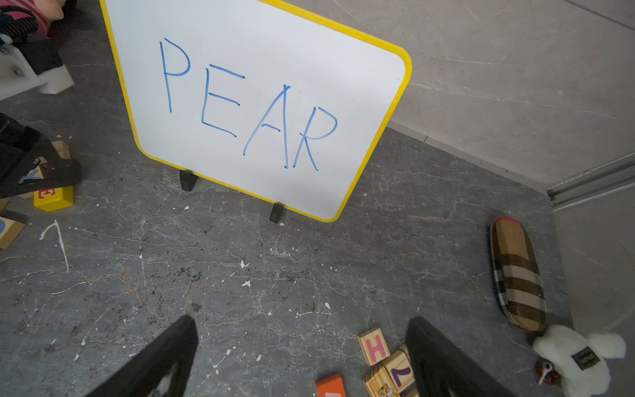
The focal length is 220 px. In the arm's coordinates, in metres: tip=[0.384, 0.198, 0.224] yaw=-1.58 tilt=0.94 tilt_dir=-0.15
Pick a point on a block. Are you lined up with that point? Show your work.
Block: at (373, 345)
Spot straight below the gripper: (276, 320)
Error right in the image ≈ 0.123 m
Error up in the image ≈ -0.025 m
Image right, in the arm's axes = (cos(yaw), sin(yaw)) = (cos(-1.58), sin(-1.58)) = (-0.009, -1.000)
Image up, in the arm's axes = (-sin(yaw), cos(yaw)) = (1.000, -0.009)
Move = error right * image right + error up * image up = 0.123 * (-0.009, -1.000) + (-0.025) * (1.000, -0.009) = (-0.026, -0.123) m
Goal = tip + move = (0.384, 0.198) + (-0.026, -0.123) = (0.358, 0.075) m
Length of the move = sqrt((-0.026)^2 + (-0.123)^2) = 0.126 m
Lined up (within 0.02 m)? 0.126 >= 0.02, so no
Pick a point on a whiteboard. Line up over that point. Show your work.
Whiteboard: at (263, 93)
Spot straight below the gripper: (276, 320)
Error right in the image ≈ -0.037 m
Error up in the image ≈ 0.201 m
Image right, in the arm's axes = (cos(yaw), sin(yaw)) = (cos(-1.58), sin(-1.58)) = (-0.009, -1.000)
Image up, in the arm's axes = (-sin(yaw), cos(yaw)) = (1.000, -0.009)
Move = error right * image right + error up * image up = -0.037 * (-0.009, -1.000) + 0.201 * (1.000, -0.009) = (0.201, 0.035) m
Goal = tip + move = (0.384, 0.198) + (0.201, 0.035) = (0.585, 0.233) m
Length of the move = sqrt(0.201^2 + 0.035^2) = 0.204 m
Already lined up (within 0.02 m)? 0.204 >= 0.02, so no
